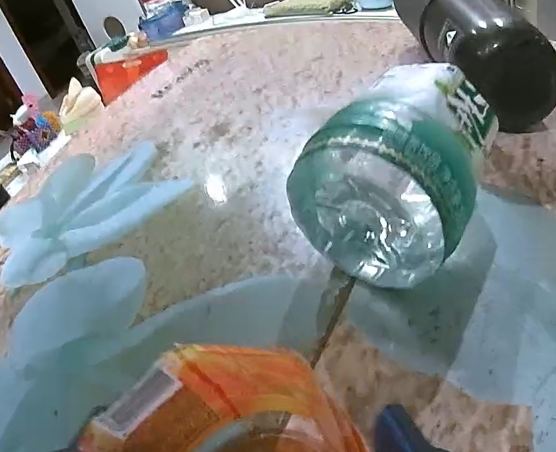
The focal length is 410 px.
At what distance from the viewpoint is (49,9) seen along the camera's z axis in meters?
3.15

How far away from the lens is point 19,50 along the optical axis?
3.04m

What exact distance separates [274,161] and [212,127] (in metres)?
0.08

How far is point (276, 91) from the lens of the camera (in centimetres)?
31.1

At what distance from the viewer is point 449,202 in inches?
4.60

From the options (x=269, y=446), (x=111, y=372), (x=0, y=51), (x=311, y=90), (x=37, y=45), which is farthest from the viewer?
(x=37, y=45)

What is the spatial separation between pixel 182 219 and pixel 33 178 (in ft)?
0.73

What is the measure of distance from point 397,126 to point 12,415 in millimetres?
207

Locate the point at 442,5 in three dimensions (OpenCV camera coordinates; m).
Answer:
(0.107, -0.148, 0.219)

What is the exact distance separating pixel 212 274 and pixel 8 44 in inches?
162.12

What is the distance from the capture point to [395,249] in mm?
132

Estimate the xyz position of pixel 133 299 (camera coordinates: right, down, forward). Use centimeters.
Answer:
(-7.0, 3.4, 18.3)

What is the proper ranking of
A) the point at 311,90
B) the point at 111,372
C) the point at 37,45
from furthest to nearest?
the point at 37,45 > the point at 311,90 > the point at 111,372

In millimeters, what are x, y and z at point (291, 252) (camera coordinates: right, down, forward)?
(6, 12, 181)

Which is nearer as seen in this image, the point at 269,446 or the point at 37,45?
the point at 269,446

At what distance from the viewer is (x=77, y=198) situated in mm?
275

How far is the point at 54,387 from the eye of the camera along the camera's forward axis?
0.16 m

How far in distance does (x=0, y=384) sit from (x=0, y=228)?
17.4cm

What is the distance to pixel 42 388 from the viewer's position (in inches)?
6.20

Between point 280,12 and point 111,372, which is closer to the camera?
point 111,372

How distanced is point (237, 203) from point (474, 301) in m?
0.13

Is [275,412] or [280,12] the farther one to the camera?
[280,12]

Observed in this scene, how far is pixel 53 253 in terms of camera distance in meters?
0.23
